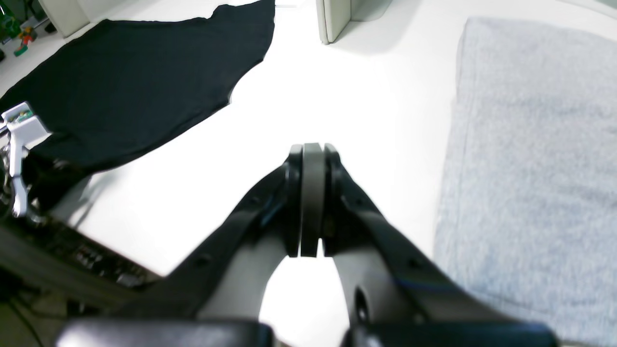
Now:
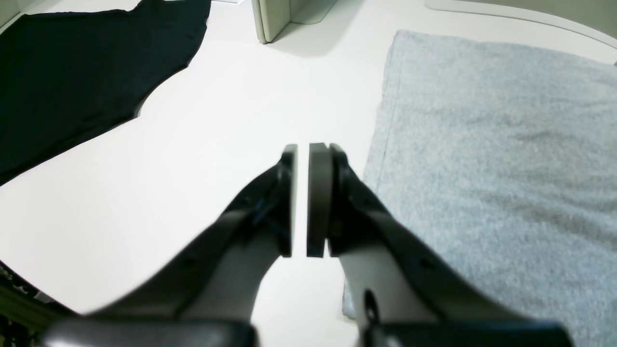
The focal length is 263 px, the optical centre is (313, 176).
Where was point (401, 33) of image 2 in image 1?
[473, 20]
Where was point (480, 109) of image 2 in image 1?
[573, 98]
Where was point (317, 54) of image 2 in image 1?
[384, 48]
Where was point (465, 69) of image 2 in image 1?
[552, 55]
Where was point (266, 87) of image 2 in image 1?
[336, 84]
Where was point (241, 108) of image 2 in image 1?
[314, 106]
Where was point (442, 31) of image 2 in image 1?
[521, 15]
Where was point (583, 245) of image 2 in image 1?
out of view
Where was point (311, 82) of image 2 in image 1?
[381, 77]
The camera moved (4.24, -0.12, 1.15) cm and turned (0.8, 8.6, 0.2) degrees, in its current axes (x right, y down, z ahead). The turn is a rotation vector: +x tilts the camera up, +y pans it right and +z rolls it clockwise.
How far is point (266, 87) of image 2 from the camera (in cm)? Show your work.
In image 1: (336, 84)
Lens distortion: small
With the camera's turn undone = (336, 84) rotated by (-0.8, -8.6, -0.2) degrees = (296, 88)
Parallax in x = 296 - 266 = 30 px
Pixels from centre = 296 - 313 = -17 px
Depth = (focal length × move right - pixels from centre × move ahead) / parallax = (263 × 4.24 - (-17) × 1.15) / 30 = (1115.12 - (-19.55)) / 30 = 1134.67 / 30 = 37.8 cm
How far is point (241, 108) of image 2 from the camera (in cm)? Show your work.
In image 1: (314, 106)
Lens distortion: small
With the camera's turn undone = (314, 106) rotated by (-0.8, -8.6, -0.2) degrees = (274, 109)
Parallax in x = 274 - 241 = 33 px
Pixels from centre = 274 - 313 = -39 px
Depth = (focal length × move right - pixels from centre × move ahead) / parallax = (263 × 4.24 - (-39) × 1.15) / 33 = (1115.12 - (-44.85)) / 33 = 1159.97 / 33 = 35.2 cm
